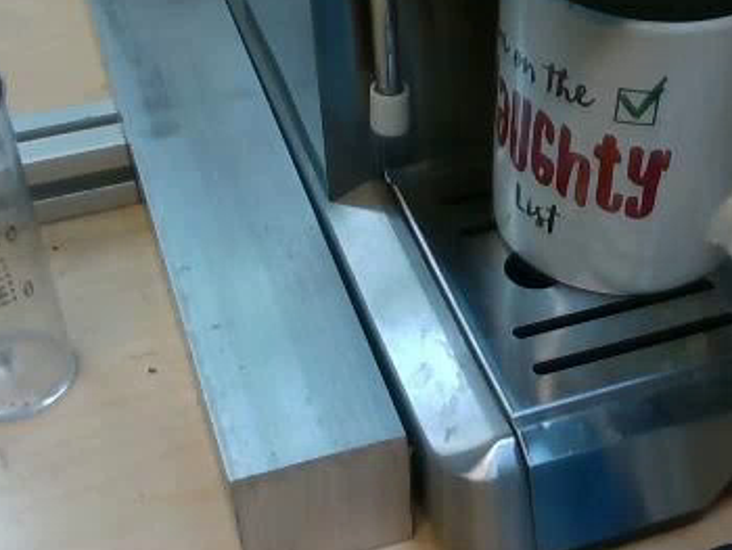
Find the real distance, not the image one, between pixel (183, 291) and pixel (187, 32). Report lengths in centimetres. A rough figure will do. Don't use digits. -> fourteen centimetres
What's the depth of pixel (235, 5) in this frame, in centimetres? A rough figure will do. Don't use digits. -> fifty-two centimetres
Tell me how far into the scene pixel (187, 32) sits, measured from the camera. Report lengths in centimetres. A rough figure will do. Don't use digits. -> fifty centimetres
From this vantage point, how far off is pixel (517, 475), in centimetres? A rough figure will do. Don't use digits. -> thirty-four centimetres
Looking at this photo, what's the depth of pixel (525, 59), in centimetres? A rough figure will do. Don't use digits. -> thirty-four centimetres
